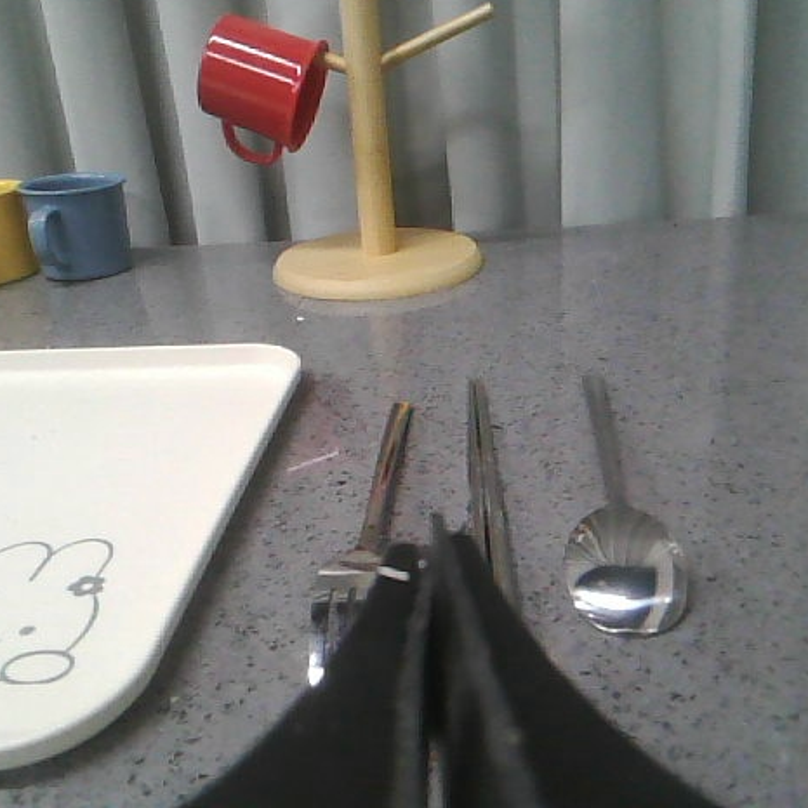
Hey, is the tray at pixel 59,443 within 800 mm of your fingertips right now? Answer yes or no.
yes
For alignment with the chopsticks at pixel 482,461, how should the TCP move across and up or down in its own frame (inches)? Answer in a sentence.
To center the chopsticks at pixel 482,461 on the tool axis, the gripper moves 0.8 in to the right and 3.3 in down.
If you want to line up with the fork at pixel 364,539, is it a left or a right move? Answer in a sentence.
The fork at pixel 364,539 is positioned to the gripper's left.
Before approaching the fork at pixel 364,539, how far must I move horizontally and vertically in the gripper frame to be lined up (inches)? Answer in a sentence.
To center the fork at pixel 364,539 on the tool axis, the gripper moves 0.9 in to the left and 3.5 in down.
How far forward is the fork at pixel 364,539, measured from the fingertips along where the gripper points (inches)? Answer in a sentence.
Moving straight along its axis, the tool tip reaches the level of the fork at pixel 364,539 after 6.4 in.
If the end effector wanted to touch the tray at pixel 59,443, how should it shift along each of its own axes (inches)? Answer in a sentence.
The TCP reaches the tray at pixel 59,443 after a tool-frame translation of 6.5 in to the left, 3.7 in down and 9.7 in forward.
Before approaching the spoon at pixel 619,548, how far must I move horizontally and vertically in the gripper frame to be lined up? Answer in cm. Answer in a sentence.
In the tool frame, pointing the fingers straight at the spoon at pixel 619,548 calls for a shift of 6.2 cm to the right and 8.2 cm down.
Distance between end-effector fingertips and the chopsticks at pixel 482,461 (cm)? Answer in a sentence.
Distance from the claw tips to the chopsticks at pixel 482,461 is estimated at 23.0 cm.
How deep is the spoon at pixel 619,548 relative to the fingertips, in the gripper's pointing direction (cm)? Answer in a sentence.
In the gripper's forward direction, the gap from the tips to the spoon at pixel 619,548 measures 14.6 cm.
